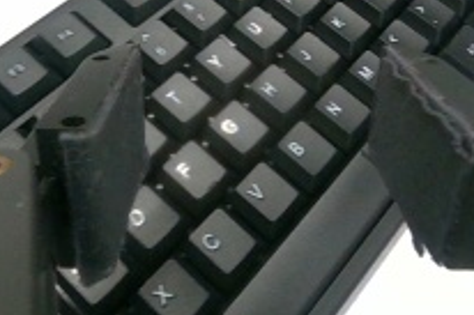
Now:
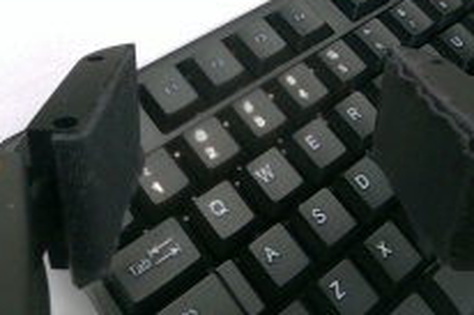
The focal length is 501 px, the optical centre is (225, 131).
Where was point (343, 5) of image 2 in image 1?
[124, 10]
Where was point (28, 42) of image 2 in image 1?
out of view
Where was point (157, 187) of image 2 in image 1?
out of view
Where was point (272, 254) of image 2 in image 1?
out of view
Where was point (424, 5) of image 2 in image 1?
out of view
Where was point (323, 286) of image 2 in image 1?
out of view
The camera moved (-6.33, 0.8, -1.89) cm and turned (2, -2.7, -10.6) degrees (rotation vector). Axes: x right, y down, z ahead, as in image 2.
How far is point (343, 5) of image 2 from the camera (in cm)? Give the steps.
Same point in image 1: (124, 10)
Lens distortion: small
Corrected for the turn = (124, 10) rotated by (-2, 2.7, 10.6) degrees = (171, 15)
Parallax in x = 171 - 343 = -172 px
Pixels from centre = 171 - 225 = -54 px
Depth = (focal length × move right - pixels from centre × move ahead) / parallax = (501 × (-6.33) - (-54) × (-1.89)) / (-172) = (-3171.33 - 102.06) / (-172) = -3273.39 / (-172) = 19.0 cm
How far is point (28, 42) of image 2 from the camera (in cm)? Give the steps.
Same point in image 1: out of view, so can't triangulate
Estimated depth ≈ 18.1 cm
